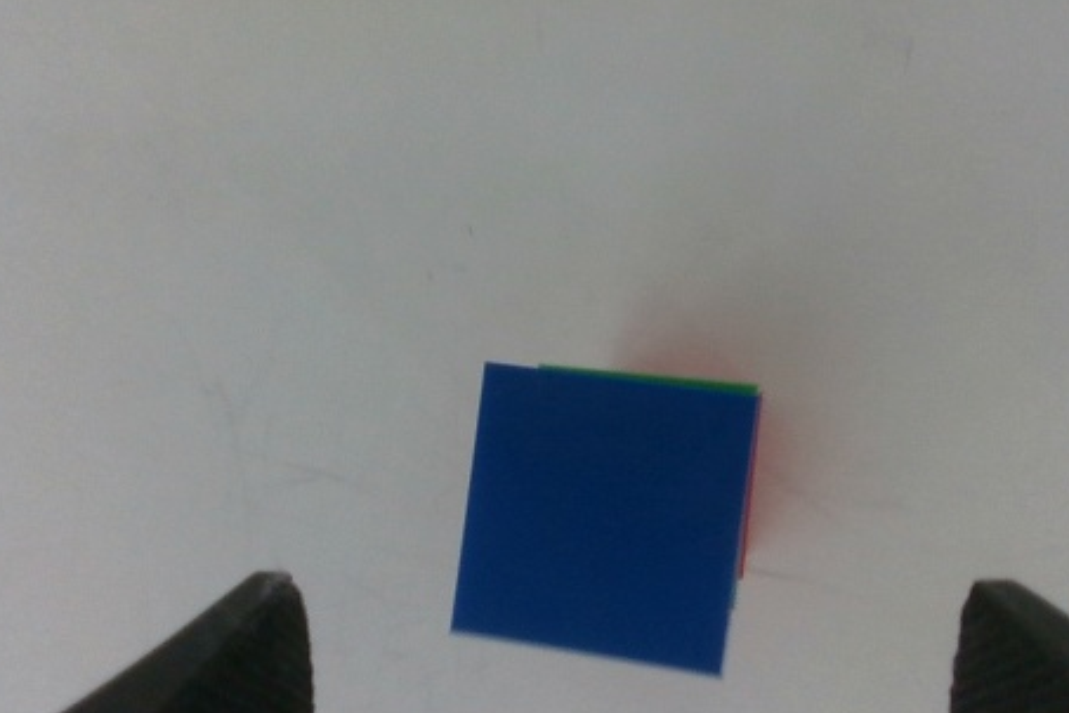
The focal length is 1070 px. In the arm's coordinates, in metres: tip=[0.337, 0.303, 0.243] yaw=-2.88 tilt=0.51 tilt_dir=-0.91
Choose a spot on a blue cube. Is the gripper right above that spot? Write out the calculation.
Blue cube: pixel (600, 513)
Spot straight below the gripper: (701, 588)
Error right in the image ≈ -0.018 m
Error up in the image ≈ 0.013 m
Image right, in the arm's axes = (cos(yaw), sin(yaw)) = (cos(-2.88), sin(-2.88)) = (-0.966, -0.259)
Image up, in the arm's axes = (-sin(yaw), cos(yaw)) = (0.259, -0.966)
Move = error right × image right + error up × image up = -0.018 × (-0.966, -0.259) + 0.013 × (0.259, -0.966) = (0.021, -0.008) m
New position = tip + move = (0.337, 0.303) + (0.021, -0.008) = (0.358, 0.295) m
Length of the move = √(0.021² + (-0.008)²) = 0.022 m
Lined up (within 0.02 m)? 0.022 ≥ 0.02, so no
